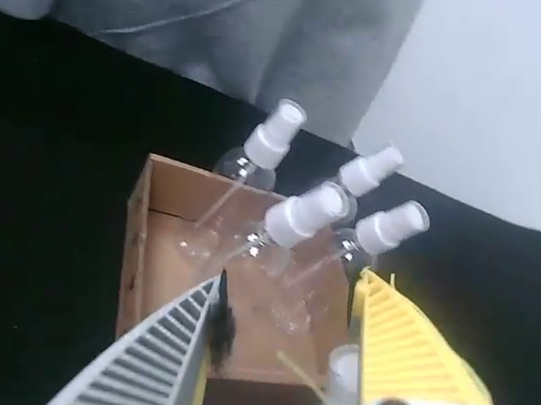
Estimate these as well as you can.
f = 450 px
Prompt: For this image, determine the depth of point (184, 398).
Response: Seen from the camera, point (184, 398) lies at a depth of 90 mm.

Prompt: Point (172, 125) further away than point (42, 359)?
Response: Yes.

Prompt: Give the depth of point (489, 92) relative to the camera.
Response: Relative to the camera, point (489, 92) sits at a depth of 861 mm.

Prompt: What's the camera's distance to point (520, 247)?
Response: The camera sees point (520, 247) at a depth of 673 mm.

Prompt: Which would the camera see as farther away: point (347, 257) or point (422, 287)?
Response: Comparing point (422, 287) and point (347, 257), the more distant object is point (422, 287).

